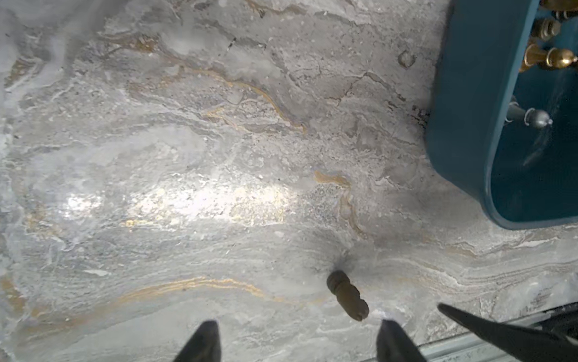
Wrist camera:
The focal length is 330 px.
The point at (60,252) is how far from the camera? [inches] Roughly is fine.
About 7in.
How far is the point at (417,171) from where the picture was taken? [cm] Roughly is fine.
About 25cm.
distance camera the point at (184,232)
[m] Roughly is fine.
About 0.20m.
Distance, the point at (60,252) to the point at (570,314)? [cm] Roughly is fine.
About 55cm.
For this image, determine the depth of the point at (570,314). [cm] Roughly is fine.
About 42cm.
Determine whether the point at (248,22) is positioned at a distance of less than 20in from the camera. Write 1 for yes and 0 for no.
1
